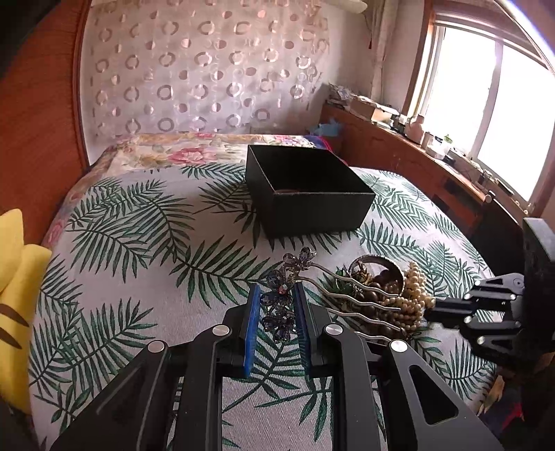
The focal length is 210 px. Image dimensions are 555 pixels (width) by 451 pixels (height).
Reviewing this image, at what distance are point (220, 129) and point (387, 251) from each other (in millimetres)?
2020

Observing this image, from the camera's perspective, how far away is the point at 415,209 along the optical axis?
35.0cm

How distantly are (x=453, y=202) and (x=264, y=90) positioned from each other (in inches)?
71.62

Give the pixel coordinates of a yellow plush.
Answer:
(17,295)

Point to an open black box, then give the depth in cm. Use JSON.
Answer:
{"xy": [308, 194], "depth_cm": 19.7}

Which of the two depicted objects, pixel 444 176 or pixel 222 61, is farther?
pixel 222 61

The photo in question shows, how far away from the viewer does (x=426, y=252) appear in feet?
0.845

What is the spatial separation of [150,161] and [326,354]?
1.115m

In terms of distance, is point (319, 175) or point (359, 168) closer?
point (319, 175)

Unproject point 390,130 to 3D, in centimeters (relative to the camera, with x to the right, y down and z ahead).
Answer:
(91.4, -84.9, 138.6)

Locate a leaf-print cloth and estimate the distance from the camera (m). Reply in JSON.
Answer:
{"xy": [138, 250], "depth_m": 0.183}

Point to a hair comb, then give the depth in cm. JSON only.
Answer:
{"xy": [281, 301], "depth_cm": 12.5}

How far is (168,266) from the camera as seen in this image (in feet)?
0.585

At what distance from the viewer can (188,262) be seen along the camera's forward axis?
0.186 meters

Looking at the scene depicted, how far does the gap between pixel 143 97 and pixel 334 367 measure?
214.8 cm

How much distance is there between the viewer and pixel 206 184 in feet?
0.937

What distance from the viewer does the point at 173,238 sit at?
20.3cm

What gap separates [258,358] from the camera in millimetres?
135

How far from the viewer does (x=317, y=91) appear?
1.809 m

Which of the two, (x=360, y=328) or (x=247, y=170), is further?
(x=247, y=170)

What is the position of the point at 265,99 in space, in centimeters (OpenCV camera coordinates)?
(-11.3, -131.4, 173.9)
